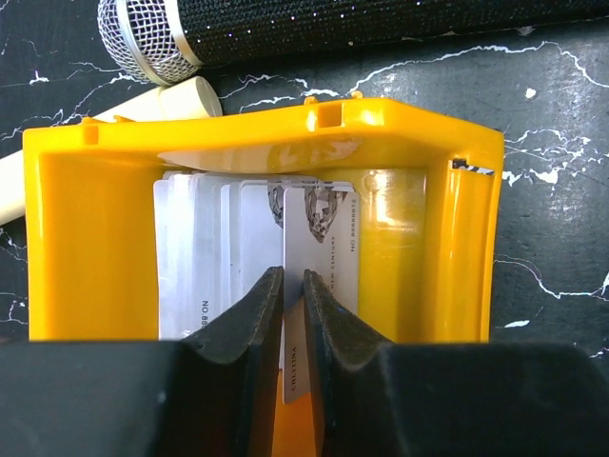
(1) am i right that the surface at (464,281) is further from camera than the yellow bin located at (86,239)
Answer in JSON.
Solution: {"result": false}
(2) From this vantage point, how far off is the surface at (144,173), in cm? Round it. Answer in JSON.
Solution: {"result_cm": 19}
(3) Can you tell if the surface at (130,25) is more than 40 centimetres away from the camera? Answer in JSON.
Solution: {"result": false}
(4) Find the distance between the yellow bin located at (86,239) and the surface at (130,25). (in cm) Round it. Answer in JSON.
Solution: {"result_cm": 9}
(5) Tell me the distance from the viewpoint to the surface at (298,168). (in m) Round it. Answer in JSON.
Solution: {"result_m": 0.16}
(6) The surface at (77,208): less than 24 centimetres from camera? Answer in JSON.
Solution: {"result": true}
